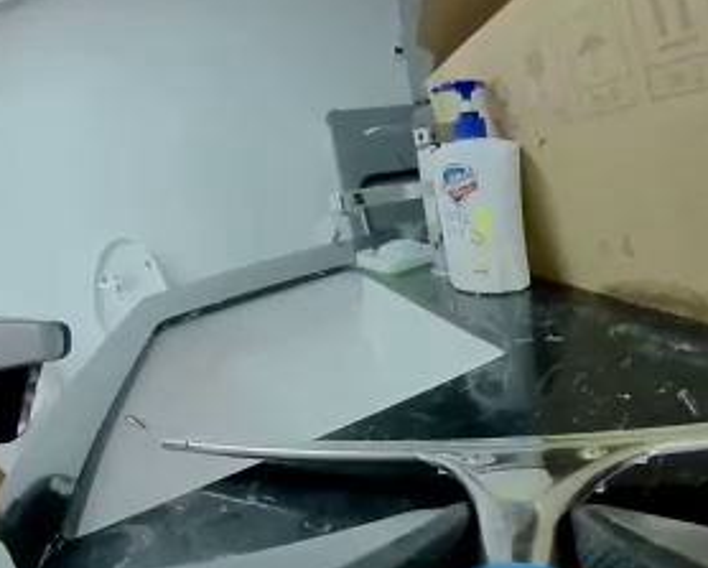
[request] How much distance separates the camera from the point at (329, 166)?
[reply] about 2516 mm
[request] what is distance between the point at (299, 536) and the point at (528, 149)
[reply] about 323 mm
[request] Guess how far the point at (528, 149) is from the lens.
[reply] about 306 mm
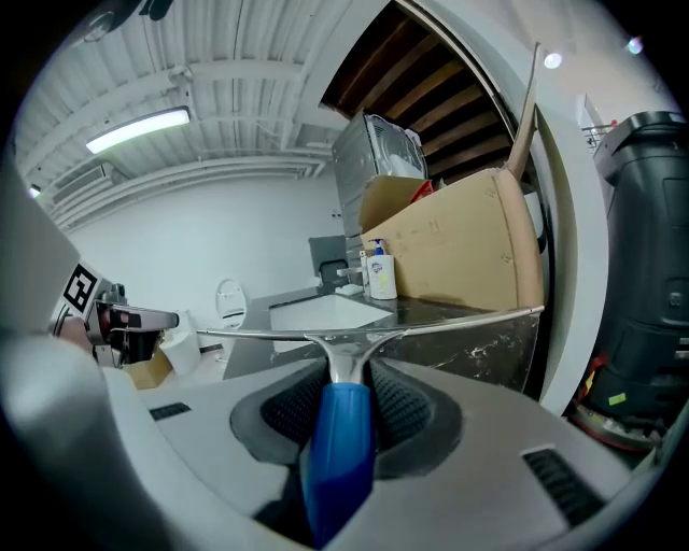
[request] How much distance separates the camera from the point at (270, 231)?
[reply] about 2391 mm
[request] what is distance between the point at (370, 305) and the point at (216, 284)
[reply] about 2471 mm
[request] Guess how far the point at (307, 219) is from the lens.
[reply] about 2676 mm
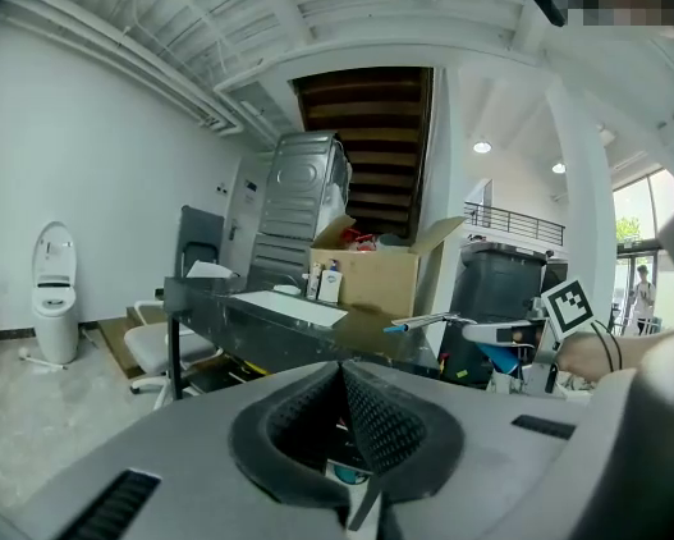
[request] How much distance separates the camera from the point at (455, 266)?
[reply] about 1000 mm
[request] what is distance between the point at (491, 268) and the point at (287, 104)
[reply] about 2552 mm
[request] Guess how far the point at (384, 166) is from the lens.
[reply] about 2147 mm
